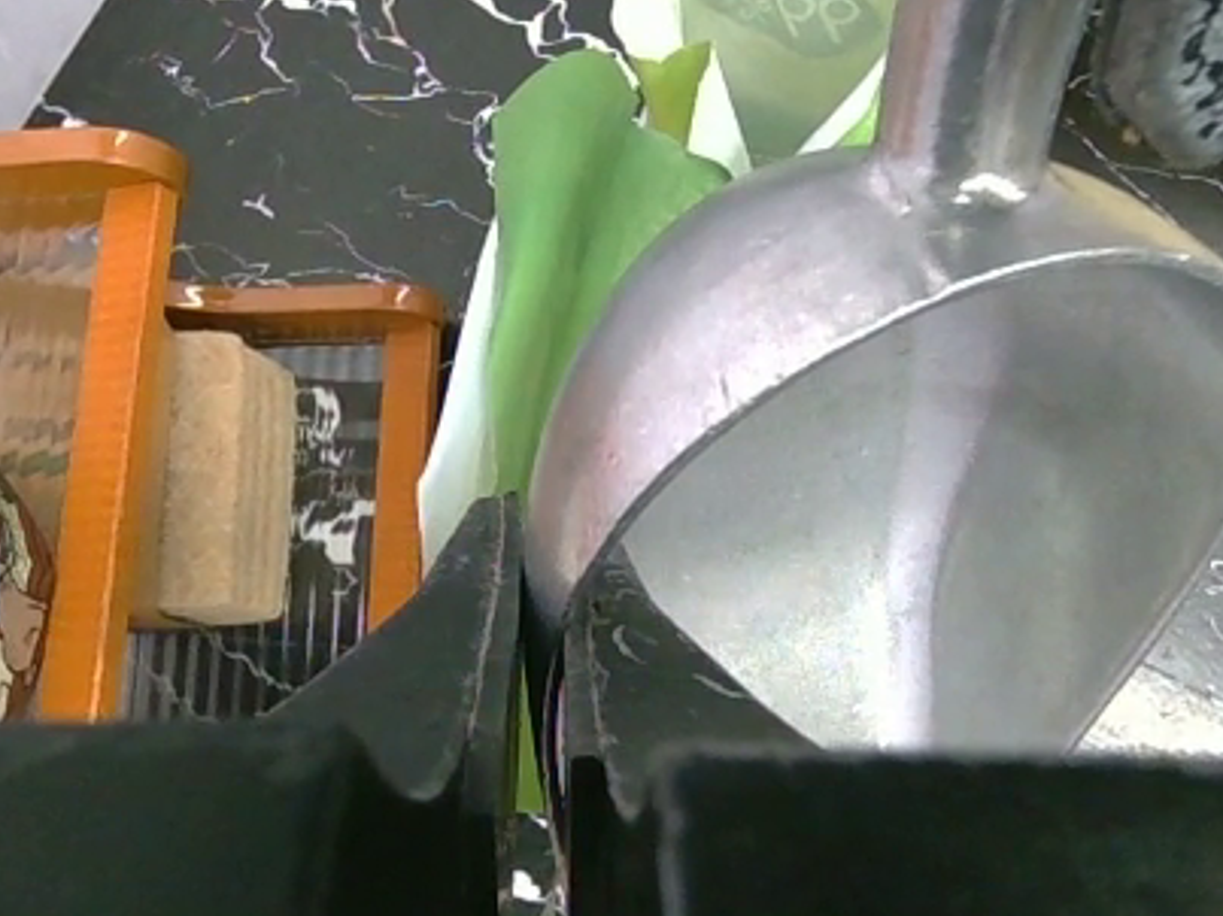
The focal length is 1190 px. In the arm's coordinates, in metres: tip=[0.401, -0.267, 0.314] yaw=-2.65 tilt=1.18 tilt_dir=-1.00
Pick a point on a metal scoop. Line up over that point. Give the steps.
Metal scoop: at (921, 420)
Where the gripper would land: (541, 537)
Offset right in the picture ≈ 0.048 m
Offset up in the picture ≈ 0.013 m
Picture right, in the arm's axes = (cos(yaw), sin(yaw)) = (cos(-2.65), sin(-2.65)) = (-0.882, -0.472)
Picture up, in the arm's axes = (-sin(yaw), cos(yaw)) = (0.472, -0.882)
Move = offset right * picture right + offset up * picture up = 0.048 * (-0.882, -0.472) + 0.013 * (0.472, -0.882) = (-0.036, -0.034) m
Goal = tip + move = (0.401, -0.267) + (-0.036, -0.034) = (0.365, -0.301) m
Distance to move = sqrt((-0.036)^2 + (-0.034)^2) = 0.050 m
Lined up to begin with (within 0.02 m)? 0.050 >= 0.02, so no
